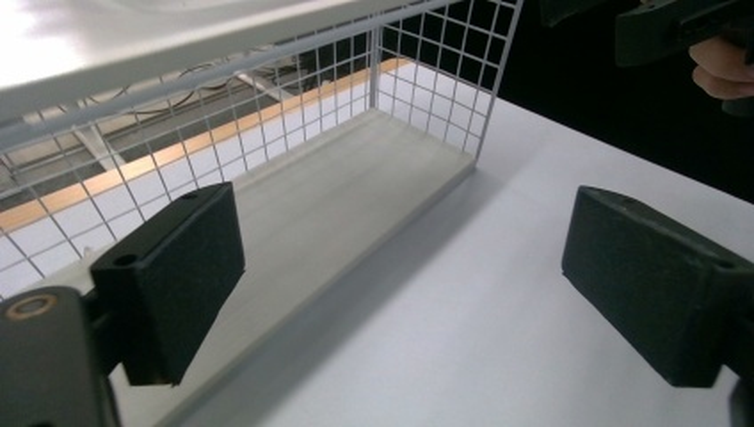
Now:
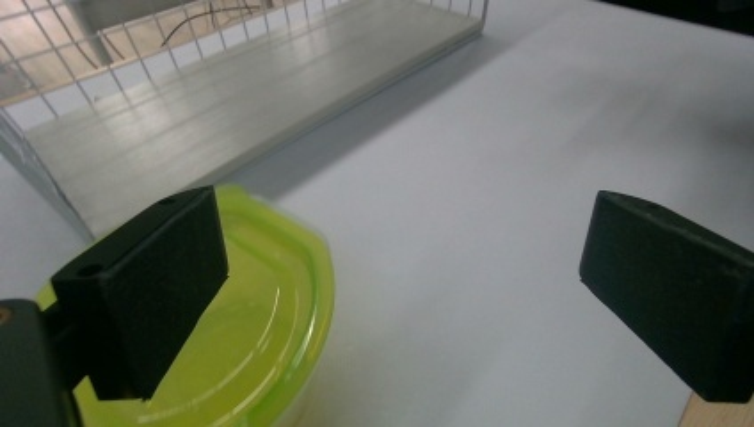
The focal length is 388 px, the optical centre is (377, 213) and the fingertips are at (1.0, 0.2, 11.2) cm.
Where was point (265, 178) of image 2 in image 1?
[277, 366]
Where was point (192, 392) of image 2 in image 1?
out of view
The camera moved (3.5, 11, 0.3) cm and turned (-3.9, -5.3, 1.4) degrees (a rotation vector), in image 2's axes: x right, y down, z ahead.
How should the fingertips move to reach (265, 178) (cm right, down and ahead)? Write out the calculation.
In image 1: (277, 366)
Lens distortion: small
With the camera's turn undone = (277, 366) rotated by (3.9, 5.3, -1.4) degrees = (320, 336)
Disparity in y = 336 - 178 = 158 px
Pixels from centre = 336 - 213 = 123 px
Depth = (focal length · move down - pixels from centre · move ahead) / disparity = (388 · 11 - 123 · 0.3) / 158 = (4268 - 36.9) / 158 = 4231.1 / 158 = 26.8 cm
Right of the camera = (x - centre x) · depth / focal length = (265 - 377) · 26.8 / 388 = -7.7 cm
Down from the camera = (y - centre y) · depth / focal length = (178 - 213) · 26.8 / 388 = -2.4 cm
Offset = (right, down, depth) - fingertips = (-7.7, -2.4, 26.8) - (1.0, 0.2, 11.2) = (-8.7, -2.6, 15.6) cm
Would closing now pinch that exact spot? no
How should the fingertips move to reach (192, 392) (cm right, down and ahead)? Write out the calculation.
In image 1: out of view, so can't triangulate
Depth ≈ 16.4 cm
Right of the camera = (x - centre x) · depth / focal length = (192 - 377) · 16.4 / 388 = -7.8 cm
Down from the camera = (y - centre y) · depth / focal length = (392 - 213) · 16.4 / 388 = 7.6 cm
Offset = (right, down, depth) - fingertips = (-7.8, 7.6, 16.4) - (1.0, 0.2, 11.2) = (-8.8, 7.4, 5.2) cm
Would closing now pinch that exact spot? no
